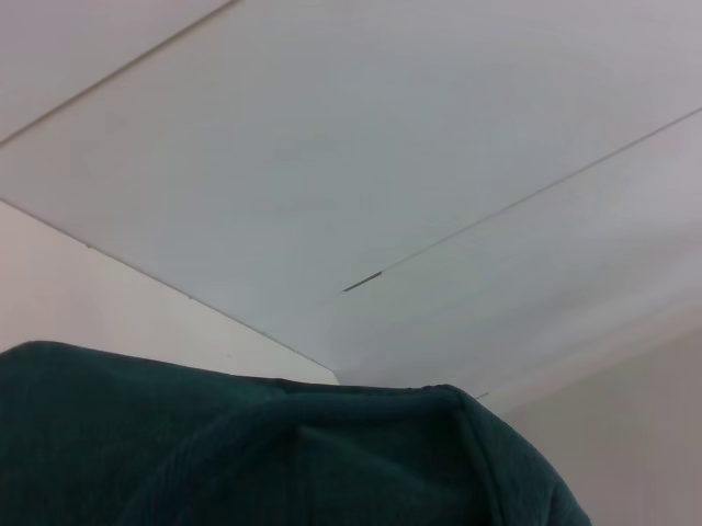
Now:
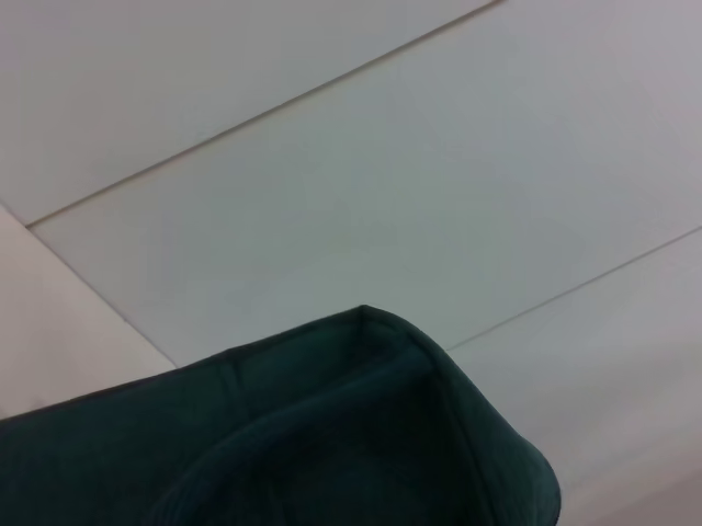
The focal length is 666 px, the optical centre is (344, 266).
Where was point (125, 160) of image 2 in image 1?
[36, 97]
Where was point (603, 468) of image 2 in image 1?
[628, 320]
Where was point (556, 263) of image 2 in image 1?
[564, 146]
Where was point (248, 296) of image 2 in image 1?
[216, 213]
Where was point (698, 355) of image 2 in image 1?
out of view
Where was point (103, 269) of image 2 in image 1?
[48, 204]
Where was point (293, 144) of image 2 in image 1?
[230, 59]
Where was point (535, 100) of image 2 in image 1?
out of view
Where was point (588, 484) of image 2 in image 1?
[613, 334]
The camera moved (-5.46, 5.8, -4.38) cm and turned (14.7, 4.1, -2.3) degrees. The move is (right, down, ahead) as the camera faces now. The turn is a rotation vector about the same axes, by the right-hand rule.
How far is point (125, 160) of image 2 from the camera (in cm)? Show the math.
Same point in image 1: (36, 97)
Lens distortion: small
Without the rotation = (36, 97) rotated by (-14.7, -4.1, 2.3) degrees = (-9, 255)
Parallax in x = -9 − 125 = -134 px
Pixels from centre = -9 − 344 = -353 px
Depth = (focal length × move right − pixels from centre × move ahead) ÷ parallax = (666 × (-5.46) − (-353) × (-4.38)) ÷ (-134) = (-3636.36 − 1546.14) ÷ (-134) = -5182.5 ÷ (-134) = 38.7 cm
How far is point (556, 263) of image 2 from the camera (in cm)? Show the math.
Same point in image 1: (564, 146)
Lens distortion: small
Without the rotation = (564, 146) rotated by (-14.7, -4.1, 2.3) degrees = (511, 327)
Parallax in y = 327 − 263 = 64 px
Pixels from centre = 327 − 266 = 61 px
Depth = (focal length × move down − pixels from centre × move ahead) ÷ parallax = (666 × 5.8 − 61 × (-4.38)) ÷ 64 = (3862.8 − (-267.18)) ÷ 64 = 4129.98 ÷ 64 = 64.5 cm
